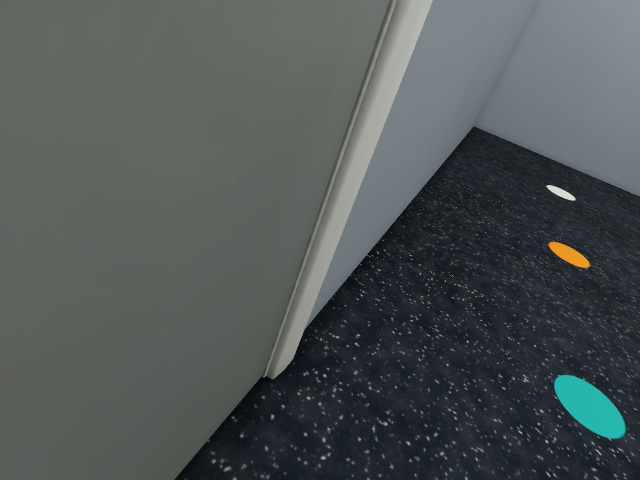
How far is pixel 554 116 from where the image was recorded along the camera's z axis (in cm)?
203.1

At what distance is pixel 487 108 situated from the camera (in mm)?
2147

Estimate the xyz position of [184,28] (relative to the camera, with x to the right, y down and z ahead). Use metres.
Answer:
(-0.047, -0.074, 0.143)

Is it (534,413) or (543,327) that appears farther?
(543,327)

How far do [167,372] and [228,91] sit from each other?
185 mm

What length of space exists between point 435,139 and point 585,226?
0.811 metres

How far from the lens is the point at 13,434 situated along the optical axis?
16.6 centimetres

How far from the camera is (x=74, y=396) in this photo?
7.50 inches

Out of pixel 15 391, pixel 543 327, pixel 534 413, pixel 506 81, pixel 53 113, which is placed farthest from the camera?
pixel 506 81

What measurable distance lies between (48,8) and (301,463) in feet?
1.564

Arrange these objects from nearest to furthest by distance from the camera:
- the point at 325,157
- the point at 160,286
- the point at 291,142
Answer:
the point at 160,286 → the point at 291,142 → the point at 325,157

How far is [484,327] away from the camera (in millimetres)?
770

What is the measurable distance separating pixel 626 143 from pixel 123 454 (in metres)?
2.378

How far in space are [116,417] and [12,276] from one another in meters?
0.141

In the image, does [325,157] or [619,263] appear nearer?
[325,157]

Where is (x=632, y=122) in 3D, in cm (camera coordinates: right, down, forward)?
(144.6, -54.4, 190.6)

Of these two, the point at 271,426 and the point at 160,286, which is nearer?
the point at 160,286

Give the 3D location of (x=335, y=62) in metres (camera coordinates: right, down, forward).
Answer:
(0.010, -0.115, 0.267)

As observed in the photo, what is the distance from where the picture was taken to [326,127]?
309 mm

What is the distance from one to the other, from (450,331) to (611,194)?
5.334 feet

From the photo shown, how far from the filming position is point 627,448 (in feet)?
2.055

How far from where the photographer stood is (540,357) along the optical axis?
74.6 cm

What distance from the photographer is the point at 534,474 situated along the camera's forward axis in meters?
0.540
